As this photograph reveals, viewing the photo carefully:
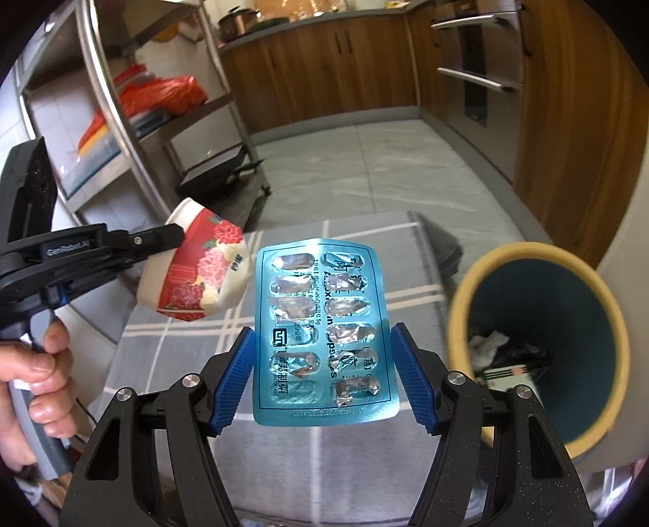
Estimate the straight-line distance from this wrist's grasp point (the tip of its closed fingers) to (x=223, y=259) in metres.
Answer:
0.105

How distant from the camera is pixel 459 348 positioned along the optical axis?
188mm

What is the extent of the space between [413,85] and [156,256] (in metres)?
1.674

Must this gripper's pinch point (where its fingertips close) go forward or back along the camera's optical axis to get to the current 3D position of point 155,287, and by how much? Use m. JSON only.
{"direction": "forward", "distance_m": 0.020}

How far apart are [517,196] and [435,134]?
79.8 cm

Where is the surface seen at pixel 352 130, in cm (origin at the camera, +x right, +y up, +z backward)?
(16.6, 84.0, -136.2)

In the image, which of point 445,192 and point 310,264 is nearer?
point 310,264

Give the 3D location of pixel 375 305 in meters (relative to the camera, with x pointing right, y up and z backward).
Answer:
(0.025, -0.019, -0.121)

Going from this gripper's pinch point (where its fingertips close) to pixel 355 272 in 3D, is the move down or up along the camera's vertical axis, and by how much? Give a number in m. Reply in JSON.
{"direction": "up", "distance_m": 0.034}

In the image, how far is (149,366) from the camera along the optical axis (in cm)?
27.9

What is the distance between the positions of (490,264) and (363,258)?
0.646ft

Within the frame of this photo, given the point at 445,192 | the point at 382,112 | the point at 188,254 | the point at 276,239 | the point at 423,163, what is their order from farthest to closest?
the point at 382,112 → the point at 423,163 → the point at 445,192 → the point at 276,239 → the point at 188,254

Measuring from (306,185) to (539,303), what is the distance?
91.1cm

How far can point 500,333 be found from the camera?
33.1 centimetres

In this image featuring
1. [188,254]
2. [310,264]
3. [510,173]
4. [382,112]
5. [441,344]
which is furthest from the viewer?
[382,112]

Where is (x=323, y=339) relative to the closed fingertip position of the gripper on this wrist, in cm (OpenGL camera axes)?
(-0.2, 0.5, 2.0)

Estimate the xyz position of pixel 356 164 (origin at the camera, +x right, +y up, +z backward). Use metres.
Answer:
(0.137, 0.452, -1.027)

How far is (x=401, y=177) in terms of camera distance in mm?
888

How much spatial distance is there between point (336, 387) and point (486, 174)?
93.5 cm

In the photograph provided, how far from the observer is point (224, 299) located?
0.179 meters

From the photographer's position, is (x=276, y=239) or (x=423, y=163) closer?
(x=276, y=239)

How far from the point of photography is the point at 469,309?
216 millimetres

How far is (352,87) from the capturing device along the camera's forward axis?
124.1cm

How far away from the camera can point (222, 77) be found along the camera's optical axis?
24.57 inches

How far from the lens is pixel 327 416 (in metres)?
0.093

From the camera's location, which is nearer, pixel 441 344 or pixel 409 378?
pixel 409 378

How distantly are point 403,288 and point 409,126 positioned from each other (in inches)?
54.81
